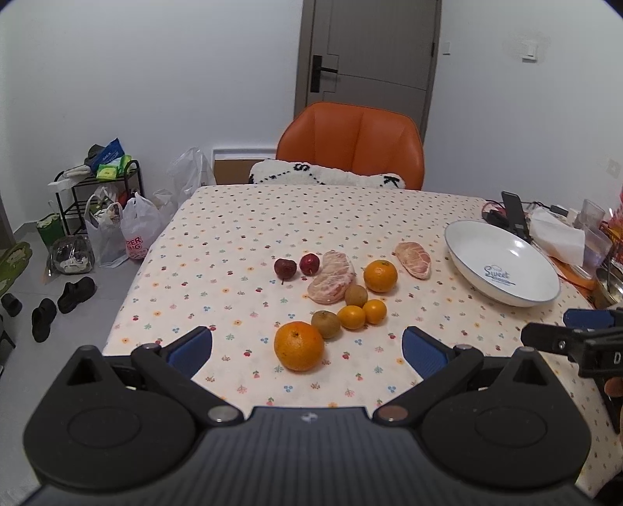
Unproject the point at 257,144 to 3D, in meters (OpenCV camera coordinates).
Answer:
(-0.317, -0.709, 1.651)

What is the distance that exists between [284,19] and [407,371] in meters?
1.778

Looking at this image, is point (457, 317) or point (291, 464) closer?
point (291, 464)

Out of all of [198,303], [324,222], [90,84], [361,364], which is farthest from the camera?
[90,84]

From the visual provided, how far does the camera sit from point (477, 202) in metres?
0.631

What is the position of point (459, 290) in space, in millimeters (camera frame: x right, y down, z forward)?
(196, 39, 341)

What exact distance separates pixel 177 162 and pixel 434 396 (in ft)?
5.343

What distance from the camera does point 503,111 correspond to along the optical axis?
98.9cm

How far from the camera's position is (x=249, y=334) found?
0.264 metres

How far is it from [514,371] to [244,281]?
0.961 ft

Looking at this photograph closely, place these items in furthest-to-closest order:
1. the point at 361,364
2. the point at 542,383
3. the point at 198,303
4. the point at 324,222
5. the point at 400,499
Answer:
the point at 324,222 > the point at 198,303 > the point at 361,364 > the point at 542,383 > the point at 400,499

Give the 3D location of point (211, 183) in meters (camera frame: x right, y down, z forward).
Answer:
(-0.571, -0.452, 1.585)

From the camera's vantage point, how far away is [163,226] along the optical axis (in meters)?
1.416

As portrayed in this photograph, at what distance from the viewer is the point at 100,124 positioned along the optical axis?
1357 mm

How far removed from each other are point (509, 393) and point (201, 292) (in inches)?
11.90

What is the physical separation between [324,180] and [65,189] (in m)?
1.855

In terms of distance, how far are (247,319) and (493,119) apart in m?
1.435

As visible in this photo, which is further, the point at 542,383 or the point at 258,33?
the point at 258,33

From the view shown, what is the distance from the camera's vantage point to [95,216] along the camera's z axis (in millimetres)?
1293

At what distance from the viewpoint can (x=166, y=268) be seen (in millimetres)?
332

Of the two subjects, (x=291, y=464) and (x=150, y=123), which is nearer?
(x=291, y=464)

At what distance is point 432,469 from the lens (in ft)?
0.131

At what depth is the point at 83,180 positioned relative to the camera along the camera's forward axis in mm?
1374
